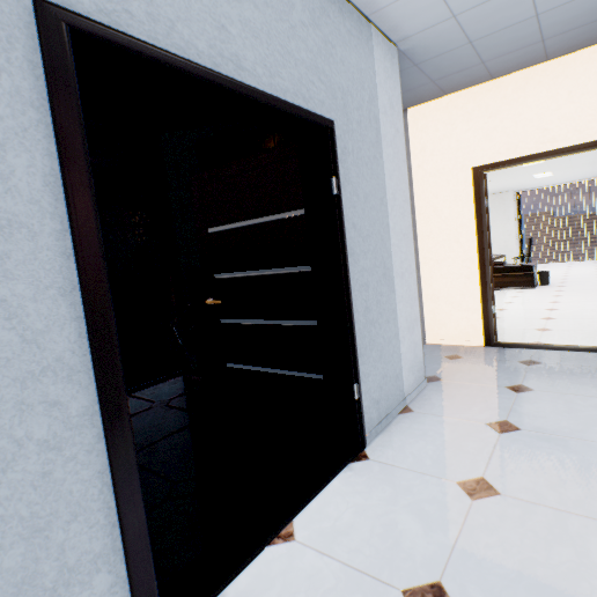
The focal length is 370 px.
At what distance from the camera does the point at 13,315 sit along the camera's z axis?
1043 mm

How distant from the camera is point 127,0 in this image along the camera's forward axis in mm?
1293

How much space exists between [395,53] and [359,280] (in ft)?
6.84

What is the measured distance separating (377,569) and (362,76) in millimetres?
2923

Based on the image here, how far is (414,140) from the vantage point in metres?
4.53

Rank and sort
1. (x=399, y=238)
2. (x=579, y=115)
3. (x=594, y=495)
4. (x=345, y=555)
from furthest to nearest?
(x=579, y=115), (x=399, y=238), (x=594, y=495), (x=345, y=555)

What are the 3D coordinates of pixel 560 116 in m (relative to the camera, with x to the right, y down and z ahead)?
(2.67, -1.86, 3.59)

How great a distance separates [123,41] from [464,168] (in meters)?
3.97

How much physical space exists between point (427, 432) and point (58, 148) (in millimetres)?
2575

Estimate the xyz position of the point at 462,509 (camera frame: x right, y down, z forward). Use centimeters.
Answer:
(81, 103, 180)

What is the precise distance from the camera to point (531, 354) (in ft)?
12.8

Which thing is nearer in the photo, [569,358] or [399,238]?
[399,238]

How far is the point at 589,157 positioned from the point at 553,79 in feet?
23.8

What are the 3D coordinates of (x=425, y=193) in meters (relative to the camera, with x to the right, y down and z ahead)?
(1.61, -1.33, 4.56)

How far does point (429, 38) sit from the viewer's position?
299 centimetres

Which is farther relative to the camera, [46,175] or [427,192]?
[427,192]

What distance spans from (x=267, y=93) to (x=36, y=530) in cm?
190

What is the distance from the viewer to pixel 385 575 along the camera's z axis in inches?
59.3

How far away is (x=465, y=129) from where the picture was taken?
163 inches

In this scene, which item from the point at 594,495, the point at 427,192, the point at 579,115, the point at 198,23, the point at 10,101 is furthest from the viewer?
the point at 427,192

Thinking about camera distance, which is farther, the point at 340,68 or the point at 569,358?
the point at 569,358

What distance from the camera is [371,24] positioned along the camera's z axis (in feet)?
9.00

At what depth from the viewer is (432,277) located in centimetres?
467
